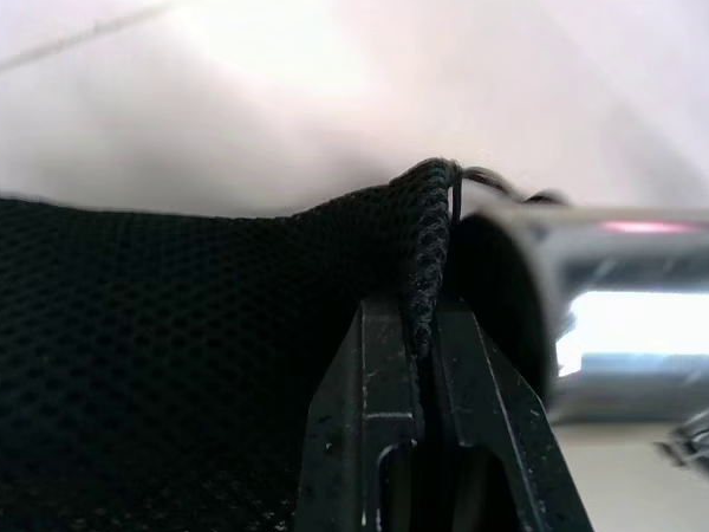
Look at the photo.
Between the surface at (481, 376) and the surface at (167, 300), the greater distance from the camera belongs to the surface at (167, 300).
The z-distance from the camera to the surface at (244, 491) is 8.3 cm.
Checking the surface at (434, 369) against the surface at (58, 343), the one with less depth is the surface at (434, 369).
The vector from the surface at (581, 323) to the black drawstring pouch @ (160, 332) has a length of 8.1 cm.
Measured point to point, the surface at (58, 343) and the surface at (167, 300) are 2.2 cm apart.
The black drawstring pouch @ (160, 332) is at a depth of 9.8 cm.
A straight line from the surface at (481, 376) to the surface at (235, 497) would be 5.0 cm long.
